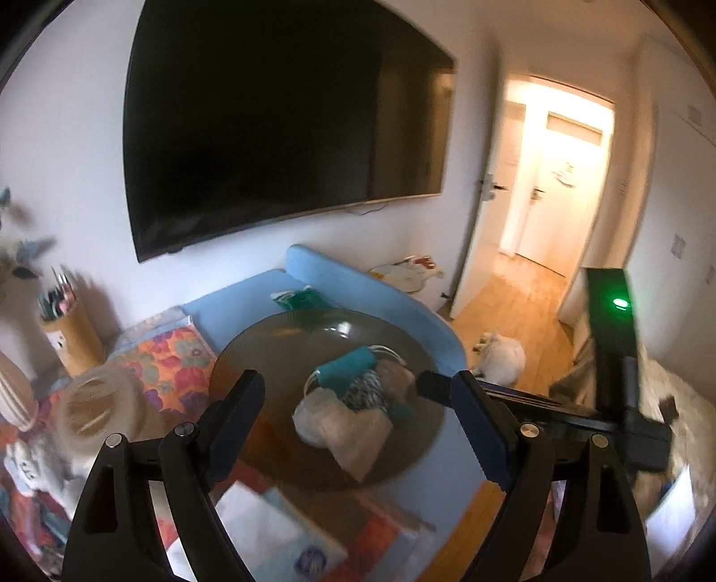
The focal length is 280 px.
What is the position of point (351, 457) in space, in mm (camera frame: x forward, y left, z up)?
(235, 3, -153)

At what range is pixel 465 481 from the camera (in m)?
0.257

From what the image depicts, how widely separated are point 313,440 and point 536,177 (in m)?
3.753

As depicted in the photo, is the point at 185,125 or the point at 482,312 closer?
the point at 185,125

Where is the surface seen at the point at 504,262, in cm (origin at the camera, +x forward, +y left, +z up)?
(303.5, -185.0, 45.8)

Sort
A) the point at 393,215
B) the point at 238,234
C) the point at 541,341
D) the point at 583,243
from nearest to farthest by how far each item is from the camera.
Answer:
the point at 238,234
the point at 393,215
the point at 541,341
the point at 583,243

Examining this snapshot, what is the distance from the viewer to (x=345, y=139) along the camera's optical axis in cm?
49.9

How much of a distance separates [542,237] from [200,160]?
12.662 ft

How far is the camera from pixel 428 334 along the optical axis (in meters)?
0.441

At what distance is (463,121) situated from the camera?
3.249 ft

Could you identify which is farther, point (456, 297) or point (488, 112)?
point (456, 297)

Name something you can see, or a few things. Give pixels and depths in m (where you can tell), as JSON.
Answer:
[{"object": "pencil holder", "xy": [71, 331]}, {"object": "wall TV", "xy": [277, 126], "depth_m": 0.377}, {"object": "round brown tray", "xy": [268, 358], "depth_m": 0.357}, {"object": "flowered cushion", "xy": [170, 358], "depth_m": 0.355}, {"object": "pale ribbed lampshade", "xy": [15, 395]}, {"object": "green packet", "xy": [304, 300], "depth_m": 0.533}]

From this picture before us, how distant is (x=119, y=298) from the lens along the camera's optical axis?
0.363 metres

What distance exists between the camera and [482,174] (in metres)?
1.462

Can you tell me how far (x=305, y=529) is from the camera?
0.162 m

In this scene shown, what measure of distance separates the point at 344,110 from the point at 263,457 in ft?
1.928

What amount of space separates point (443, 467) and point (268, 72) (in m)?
0.611

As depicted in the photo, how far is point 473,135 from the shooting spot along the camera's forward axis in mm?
1132
